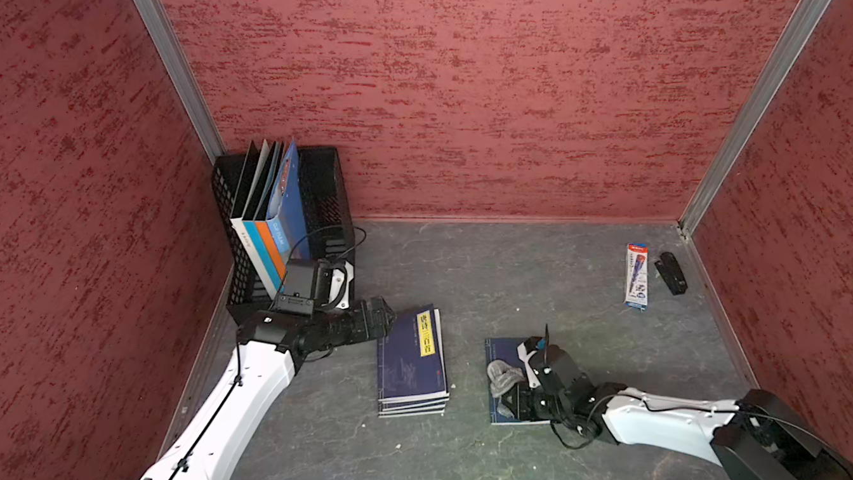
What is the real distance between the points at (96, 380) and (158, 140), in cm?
45.0
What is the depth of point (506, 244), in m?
1.19
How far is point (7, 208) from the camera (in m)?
0.58
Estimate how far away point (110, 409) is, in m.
0.76
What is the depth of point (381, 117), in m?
1.02
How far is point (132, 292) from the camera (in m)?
0.82
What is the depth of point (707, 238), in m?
1.20
